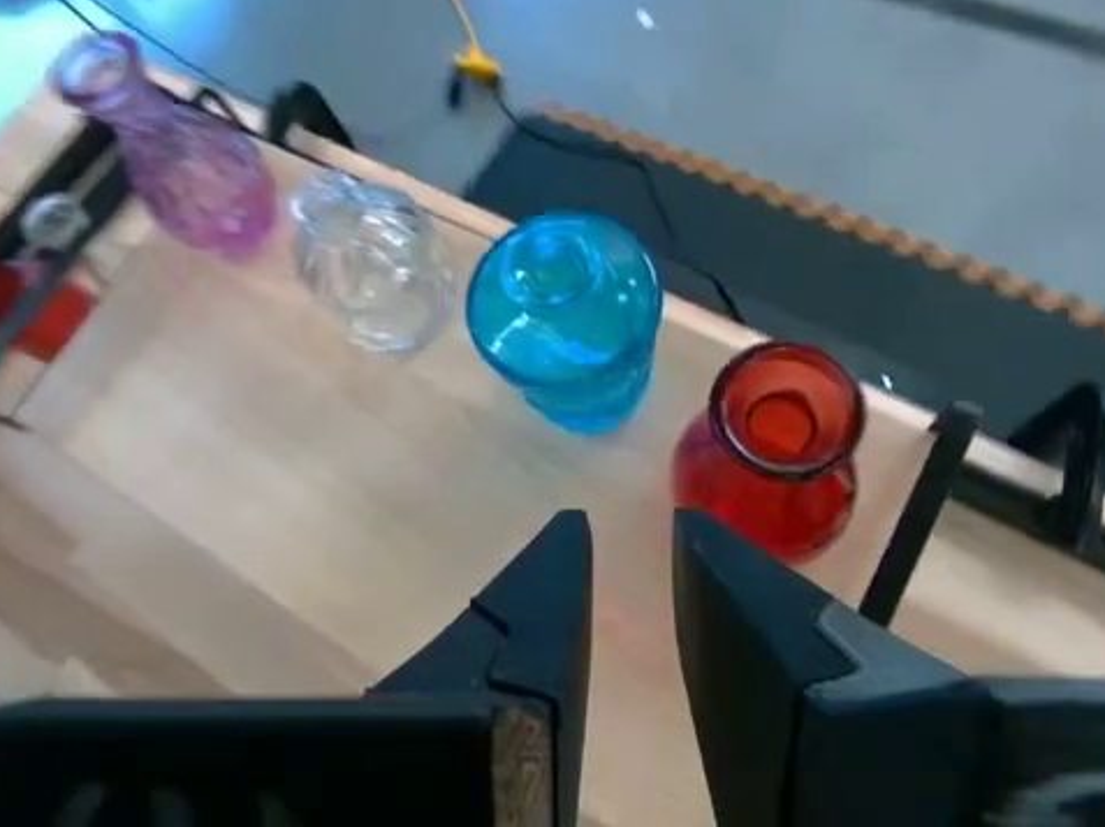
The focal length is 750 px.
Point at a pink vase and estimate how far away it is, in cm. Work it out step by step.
Position in the image: (202, 177)
Edges: (131, 180), (199, 111)
Span in the image = √((199 − 131)² + (180 − 111)²) = 97 px
Actual span ≈ 4.4 cm
Distance from the camera = focal length × actual span / span in the image = 750 × 4.4 / 97 = 34.0 cm
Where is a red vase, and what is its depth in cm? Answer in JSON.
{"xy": [763, 457], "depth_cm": 20.9}
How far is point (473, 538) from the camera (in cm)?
32.1
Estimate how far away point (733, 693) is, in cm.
7.7
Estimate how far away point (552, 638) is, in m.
0.067
